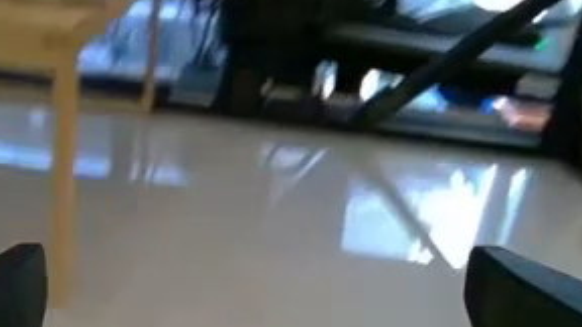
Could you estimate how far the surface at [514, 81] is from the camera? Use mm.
The depth is 1009 millimeters.
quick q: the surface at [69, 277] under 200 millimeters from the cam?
no
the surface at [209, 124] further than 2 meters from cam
no
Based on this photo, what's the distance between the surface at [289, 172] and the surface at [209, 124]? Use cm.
It comes to 14.3 centimeters.
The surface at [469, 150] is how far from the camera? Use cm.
That's 80.0 centimeters.
